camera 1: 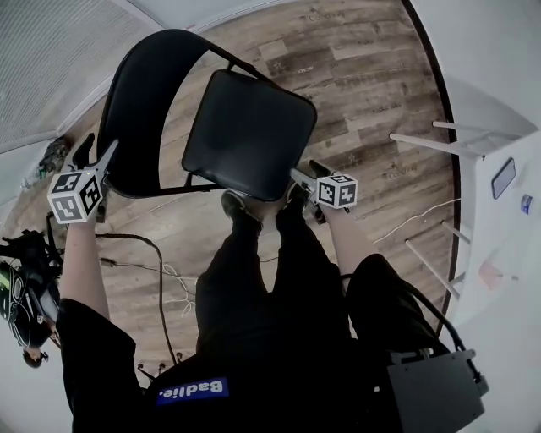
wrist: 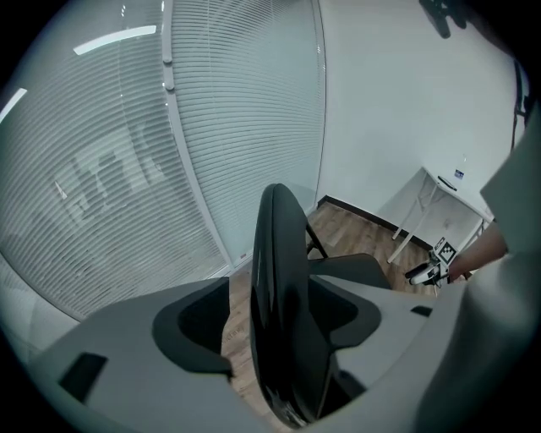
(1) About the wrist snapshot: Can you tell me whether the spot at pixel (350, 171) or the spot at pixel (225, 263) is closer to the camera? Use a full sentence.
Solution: Between the spot at pixel (225, 263) and the spot at pixel (350, 171), the nearer to the camera turns out to be the spot at pixel (225, 263).
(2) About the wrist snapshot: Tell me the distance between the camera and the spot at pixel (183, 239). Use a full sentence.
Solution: The spot at pixel (183, 239) lies at roughly 0.558 meters from the camera.
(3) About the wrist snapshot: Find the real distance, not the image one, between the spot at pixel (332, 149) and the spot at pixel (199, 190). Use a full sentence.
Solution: A straight line from the spot at pixel (332, 149) to the spot at pixel (199, 190) would be 1.374 meters long.
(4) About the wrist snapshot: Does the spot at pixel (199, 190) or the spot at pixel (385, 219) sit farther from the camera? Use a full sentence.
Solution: Between the spot at pixel (199, 190) and the spot at pixel (385, 219), the greater distance from the camera belongs to the spot at pixel (385, 219).
